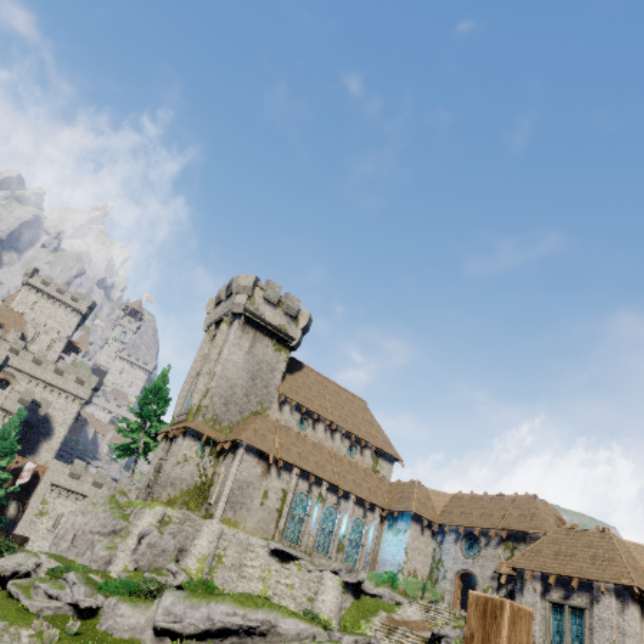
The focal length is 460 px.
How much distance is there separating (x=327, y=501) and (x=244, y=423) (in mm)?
9018

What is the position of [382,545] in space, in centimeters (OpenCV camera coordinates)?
(487, 1864, 3703)

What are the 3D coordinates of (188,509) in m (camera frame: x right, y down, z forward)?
(-9.70, 13.69, 31.38)

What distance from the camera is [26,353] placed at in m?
58.0

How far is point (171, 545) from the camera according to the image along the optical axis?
27.2 m

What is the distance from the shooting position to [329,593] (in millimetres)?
27156

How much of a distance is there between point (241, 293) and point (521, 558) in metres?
28.0

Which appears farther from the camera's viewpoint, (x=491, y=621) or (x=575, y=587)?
(x=575, y=587)

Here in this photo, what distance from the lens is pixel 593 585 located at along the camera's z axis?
25211mm

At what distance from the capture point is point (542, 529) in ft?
103

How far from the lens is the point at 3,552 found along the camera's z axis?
71.3 ft

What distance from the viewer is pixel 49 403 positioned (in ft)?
184

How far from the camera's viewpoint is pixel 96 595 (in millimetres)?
19543

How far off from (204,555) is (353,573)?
9658mm

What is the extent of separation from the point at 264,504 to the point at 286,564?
432 cm

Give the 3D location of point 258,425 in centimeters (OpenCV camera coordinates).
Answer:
(-496, 810, 3449)

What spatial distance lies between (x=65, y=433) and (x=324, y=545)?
4270 centimetres

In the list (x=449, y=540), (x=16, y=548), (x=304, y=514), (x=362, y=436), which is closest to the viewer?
(x=16, y=548)

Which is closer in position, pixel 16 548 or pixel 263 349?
pixel 16 548

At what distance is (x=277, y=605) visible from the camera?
19.1 meters

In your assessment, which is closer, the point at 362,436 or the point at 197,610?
the point at 197,610

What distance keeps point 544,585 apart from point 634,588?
4.83m

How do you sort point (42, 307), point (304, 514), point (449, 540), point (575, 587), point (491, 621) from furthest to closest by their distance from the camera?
point (42, 307)
point (449, 540)
point (304, 514)
point (575, 587)
point (491, 621)
